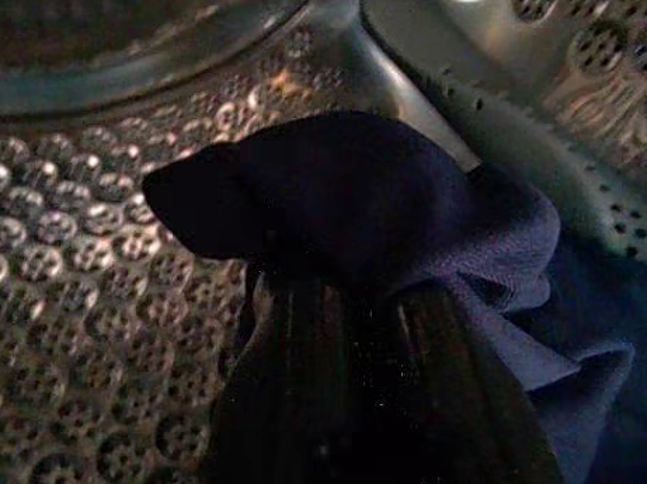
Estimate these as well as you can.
the dark navy garment @ (351, 195) to the spot at (257, 3) straight line: 367 mm.
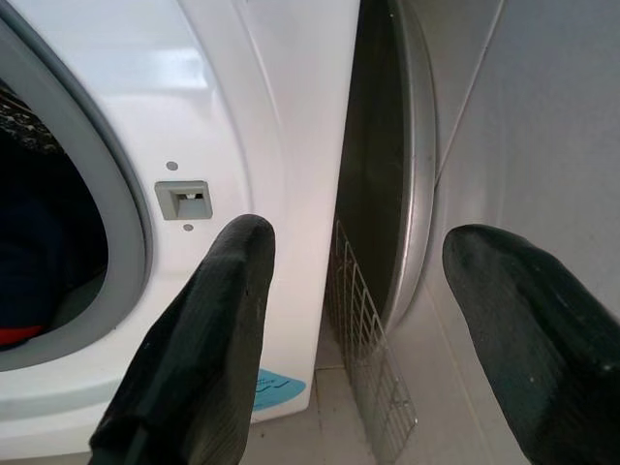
the spot at (427, 79) to the door latch @ (186, 201) straight line: 198 mm.
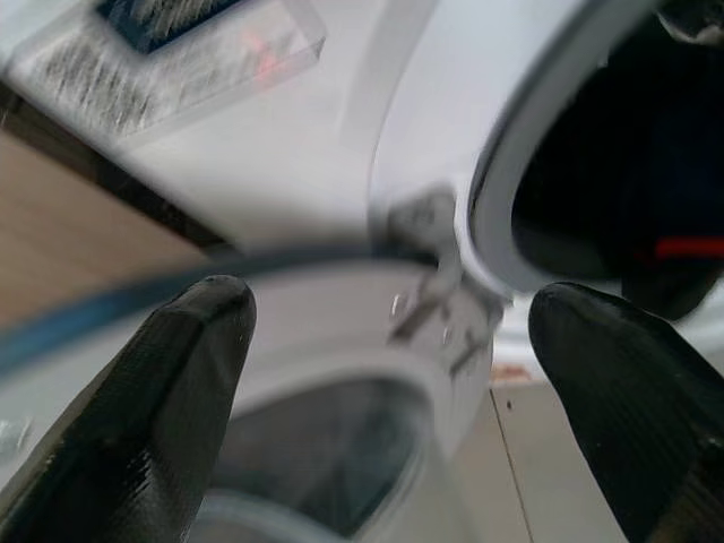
the spot at (603, 487) to the spot at (325, 225) straight line: 211 mm.
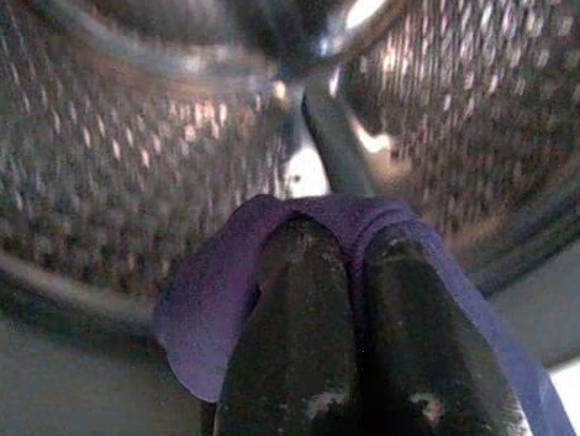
the perforated drum wall @ (490, 90) to the spot at (346, 208) straight line: 317 mm.
